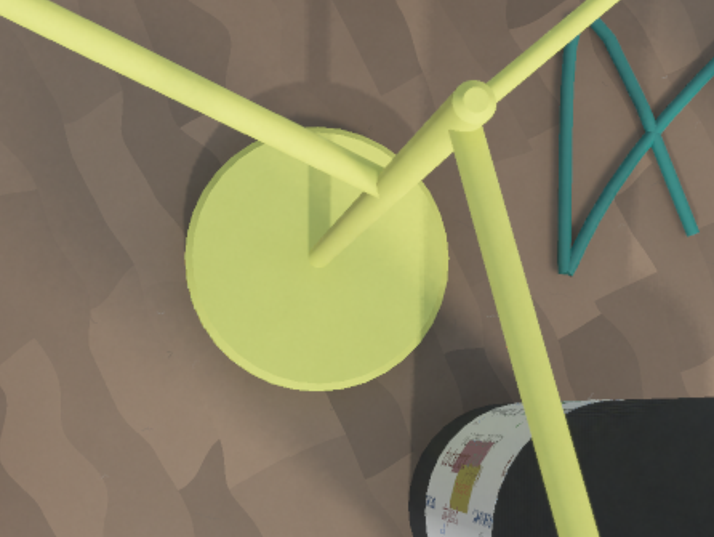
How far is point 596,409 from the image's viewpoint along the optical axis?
43.7cm

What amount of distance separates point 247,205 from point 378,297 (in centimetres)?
6.8

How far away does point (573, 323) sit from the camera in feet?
2.05

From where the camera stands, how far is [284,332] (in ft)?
1.95

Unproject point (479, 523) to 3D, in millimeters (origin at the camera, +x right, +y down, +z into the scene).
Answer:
(41, 85, 473)

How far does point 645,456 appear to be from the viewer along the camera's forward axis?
1.217ft

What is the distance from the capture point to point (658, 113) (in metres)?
0.64

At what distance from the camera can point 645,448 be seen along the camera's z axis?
37.3 centimetres

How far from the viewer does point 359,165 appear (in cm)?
40.4

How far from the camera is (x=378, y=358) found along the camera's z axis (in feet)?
1.96

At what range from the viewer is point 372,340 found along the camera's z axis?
23.55 inches

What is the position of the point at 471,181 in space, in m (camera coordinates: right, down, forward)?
(0.025, -0.019, 0.305)

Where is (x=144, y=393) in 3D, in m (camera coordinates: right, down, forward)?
(-0.090, 0.053, 0.597)
